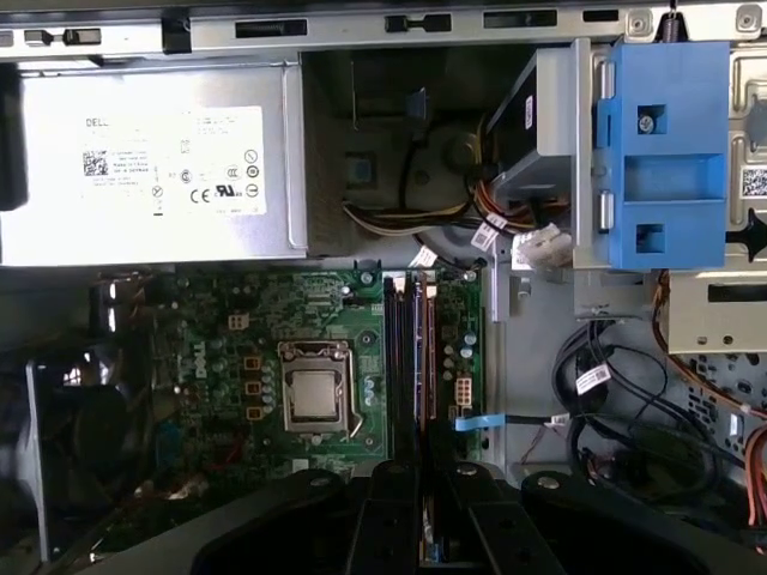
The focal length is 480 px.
[request] In this image, is the processor socket at pixel 318,368 narrower than 9 centimeters?
[reply] Yep
[request] How long is it, the blue drive latch at pixel 662,125?
[reply] About 8.1 centimeters
[request] How far is the blue drive latch at pixel 662,125 to the processor socket at pixel 318,368?
[reply] About 25.0 centimeters
[request] In this image, which is closer: the blue drive latch at pixel 662,125 or the processor socket at pixel 318,368?
[reply] The blue drive latch
